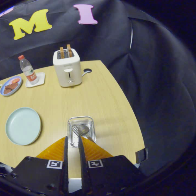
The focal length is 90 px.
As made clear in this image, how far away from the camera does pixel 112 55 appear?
29.41 inches

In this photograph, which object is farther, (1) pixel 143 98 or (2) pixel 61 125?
(1) pixel 143 98

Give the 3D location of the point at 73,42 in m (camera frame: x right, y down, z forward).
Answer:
(-0.157, -0.514, 0.553)

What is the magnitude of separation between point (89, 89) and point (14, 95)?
18.32 inches

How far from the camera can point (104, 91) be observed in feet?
1.482

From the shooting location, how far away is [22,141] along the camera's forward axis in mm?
207

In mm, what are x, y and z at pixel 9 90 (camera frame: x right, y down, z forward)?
(-557, -62, 350)

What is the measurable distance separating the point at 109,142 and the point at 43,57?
0.803 m

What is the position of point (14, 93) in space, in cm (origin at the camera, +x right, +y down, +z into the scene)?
(-51.7, -4.3, 36.9)

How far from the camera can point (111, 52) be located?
72.4cm

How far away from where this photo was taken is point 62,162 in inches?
2.11

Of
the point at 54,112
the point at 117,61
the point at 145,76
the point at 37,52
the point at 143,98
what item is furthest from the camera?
the point at 117,61

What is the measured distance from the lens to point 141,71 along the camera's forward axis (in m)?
0.690

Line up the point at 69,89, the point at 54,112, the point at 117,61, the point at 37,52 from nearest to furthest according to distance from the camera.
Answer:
the point at 54,112, the point at 69,89, the point at 37,52, the point at 117,61

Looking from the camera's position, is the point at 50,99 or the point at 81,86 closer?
the point at 50,99

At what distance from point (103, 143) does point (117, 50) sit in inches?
33.17

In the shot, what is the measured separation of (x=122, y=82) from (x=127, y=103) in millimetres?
653

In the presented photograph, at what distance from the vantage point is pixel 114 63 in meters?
0.826

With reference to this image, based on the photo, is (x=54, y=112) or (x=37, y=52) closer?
(x=54, y=112)

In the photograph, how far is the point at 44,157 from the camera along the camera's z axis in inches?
2.30

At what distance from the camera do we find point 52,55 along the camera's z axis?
57.7cm

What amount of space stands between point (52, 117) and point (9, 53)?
2.539 feet

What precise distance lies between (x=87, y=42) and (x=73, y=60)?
0.430 m
